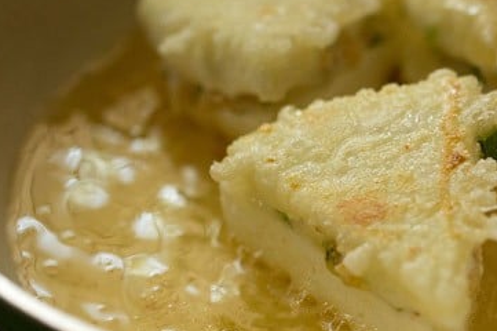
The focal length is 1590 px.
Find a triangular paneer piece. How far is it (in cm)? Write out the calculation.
Position in the image: (379, 207)
Opposite edges: (282, 111), (472, 301)
Span in pixels = √((472 − 282)² + (301 − 111)²) = 269 px
Actual span ≈ 5.6 cm
Distance from the camera = focal length × actual span ÷ span in pixels = 1590 × 5.6 ÷ 269 = 33.1 cm
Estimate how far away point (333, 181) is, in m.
0.33
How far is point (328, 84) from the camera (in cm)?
39.0
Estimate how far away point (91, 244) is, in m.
0.36
